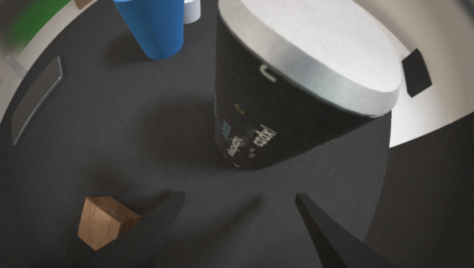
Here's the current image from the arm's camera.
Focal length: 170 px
**Question:** Moving forward 5cm along where it's aimed, does the hand stay short of the cylinder at (191, 11)?
**Answer:** yep

**Question:** Moving forward 20cm along where it's aimed, does the hand stay short of the spot at (109, 41)?
**Answer:** nope

**Question:** Moving forward 4.2cm along where it's aimed, does the hand stay short of the cup?
**Answer:** nope

**Question:** Moving forward 5cm along where it's aimed, does the hand stay short of the spot at (290, 175)?
**Answer:** nope

**Question:** Moving forward 9cm along where it's aimed, does the hand stay short of the spot at (79, 51)?
**Answer:** nope

**Question:** Lateral shift needed to align the end effector with the cup? No need to be exact.
**Answer:** 7cm to the left, roughly.

**Question:** How far must the fingertips go to be at the cube at (104, 221)? No need to be exact.
**Answer:** Close to 10cm.

